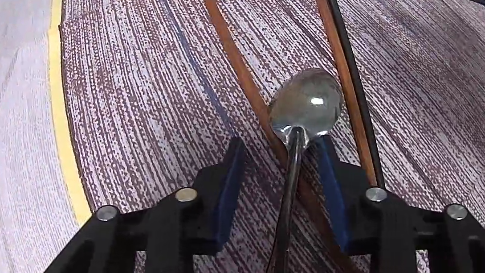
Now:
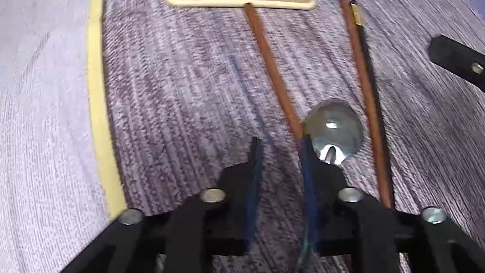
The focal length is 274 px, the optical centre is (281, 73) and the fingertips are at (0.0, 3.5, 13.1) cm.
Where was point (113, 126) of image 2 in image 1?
[71, 122]
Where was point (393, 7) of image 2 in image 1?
out of view
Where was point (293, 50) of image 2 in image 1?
[246, 13]
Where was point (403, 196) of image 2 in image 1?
[393, 156]
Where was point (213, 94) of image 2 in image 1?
[161, 73]
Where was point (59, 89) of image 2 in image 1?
[27, 100]
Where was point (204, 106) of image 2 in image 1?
[152, 87]
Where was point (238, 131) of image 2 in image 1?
[187, 107]
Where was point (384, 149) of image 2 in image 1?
[361, 102]
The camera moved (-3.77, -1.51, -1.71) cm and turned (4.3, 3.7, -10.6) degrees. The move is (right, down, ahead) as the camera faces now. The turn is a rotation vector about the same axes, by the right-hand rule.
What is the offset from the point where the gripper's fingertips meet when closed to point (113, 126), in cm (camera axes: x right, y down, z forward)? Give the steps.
In image 1: (71, 122)
Lens distortion: too large to triangulate
Estimated depth ≈ 12.6 cm
Right of the camera ≈ -9.1 cm
Down from the camera ≈ 2.8 cm
Offset = (right, down, depth) - fingertips = (-9.1, 2.8, 12.6) - (0.0, 3.5, 13.1) = (-9.1, -0.7, -0.5) cm
If I closed now, would that point be between the fingertips? no
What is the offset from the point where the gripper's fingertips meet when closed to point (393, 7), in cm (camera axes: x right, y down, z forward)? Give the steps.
In image 1: out of view, so can't triangulate
Estimated depth ≈ 30.2 cm
Right of the camera ≈ 13.5 cm
Down from the camera ≈ -7.9 cm
Offset = (right, down, depth) - fingertips = (13.5, -7.9, 30.2) - (0.0, 3.5, 13.1) = (13.5, -11.4, 17.1) cm
If I closed now, would that point be between the fingertips? no
